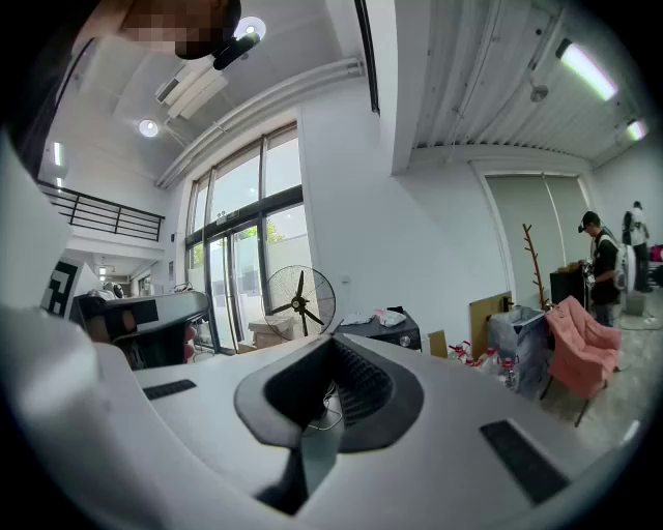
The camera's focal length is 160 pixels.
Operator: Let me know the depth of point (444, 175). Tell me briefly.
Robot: Roughly 1.77 m from the viewpoint.
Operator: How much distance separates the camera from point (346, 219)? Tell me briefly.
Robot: About 2.07 m from the camera.
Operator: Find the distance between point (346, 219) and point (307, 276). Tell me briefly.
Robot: About 0.94 m.
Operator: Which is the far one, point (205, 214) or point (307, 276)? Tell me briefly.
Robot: point (205, 214)
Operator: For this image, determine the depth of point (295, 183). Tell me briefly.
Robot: 2.76 m or so.
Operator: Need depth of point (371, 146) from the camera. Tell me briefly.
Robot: 2.05 m or so.
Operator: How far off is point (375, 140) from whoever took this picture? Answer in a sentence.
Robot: That's 2.04 m.
